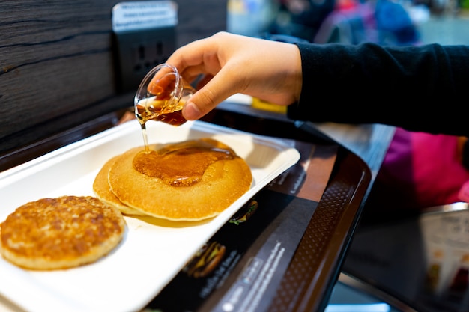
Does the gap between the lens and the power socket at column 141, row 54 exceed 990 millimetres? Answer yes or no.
no

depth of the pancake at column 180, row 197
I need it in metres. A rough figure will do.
approximately 0.45 metres

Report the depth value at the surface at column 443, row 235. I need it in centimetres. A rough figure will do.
approximately 62 centimetres

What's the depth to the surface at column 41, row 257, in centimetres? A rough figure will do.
approximately 39 centimetres

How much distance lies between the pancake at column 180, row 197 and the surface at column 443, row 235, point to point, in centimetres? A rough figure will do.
approximately 34 centimetres

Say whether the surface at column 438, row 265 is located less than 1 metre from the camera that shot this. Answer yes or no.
yes

